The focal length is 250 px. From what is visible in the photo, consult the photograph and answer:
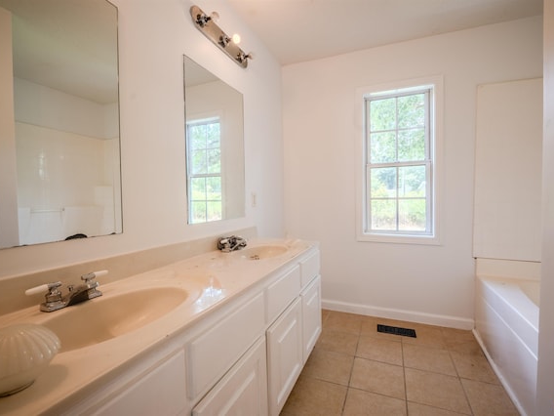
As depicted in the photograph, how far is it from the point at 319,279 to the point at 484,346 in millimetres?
1355

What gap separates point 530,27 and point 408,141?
1.15 metres

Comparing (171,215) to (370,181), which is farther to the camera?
(370,181)

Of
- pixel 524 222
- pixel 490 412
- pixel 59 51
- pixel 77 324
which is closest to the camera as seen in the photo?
pixel 77 324

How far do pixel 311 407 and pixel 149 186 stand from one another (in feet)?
4.86

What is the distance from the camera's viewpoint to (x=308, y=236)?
2646 millimetres

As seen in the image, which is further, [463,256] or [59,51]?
[463,256]

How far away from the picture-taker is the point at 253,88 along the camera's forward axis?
2.15 metres

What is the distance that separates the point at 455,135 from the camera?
2.12 metres

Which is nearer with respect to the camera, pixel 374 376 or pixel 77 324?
pixel 77 324

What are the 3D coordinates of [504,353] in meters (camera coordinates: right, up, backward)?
(1.43, -0.91, -1.52)

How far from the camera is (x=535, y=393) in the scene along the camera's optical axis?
1107mm

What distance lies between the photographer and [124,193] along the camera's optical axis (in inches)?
44.0

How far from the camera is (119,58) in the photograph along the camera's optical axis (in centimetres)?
111

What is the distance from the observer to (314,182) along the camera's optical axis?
2620 millimetres

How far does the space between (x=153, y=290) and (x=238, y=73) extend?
1.67 m

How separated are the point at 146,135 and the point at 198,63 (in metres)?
0.63

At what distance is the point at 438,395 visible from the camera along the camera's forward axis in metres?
1.46

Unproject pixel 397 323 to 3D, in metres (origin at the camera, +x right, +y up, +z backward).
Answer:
(1.12, -1.07, -2.29)

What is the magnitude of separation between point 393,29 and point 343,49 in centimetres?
45

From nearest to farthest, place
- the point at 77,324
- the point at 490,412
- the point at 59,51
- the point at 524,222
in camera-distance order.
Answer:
the point at 77,324 → the point at 59,51 → the point at 490,412 → the point at 524,222

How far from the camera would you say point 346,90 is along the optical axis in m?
2.46

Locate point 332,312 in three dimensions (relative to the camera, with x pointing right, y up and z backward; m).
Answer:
(0.57, -1.07, -2.56)
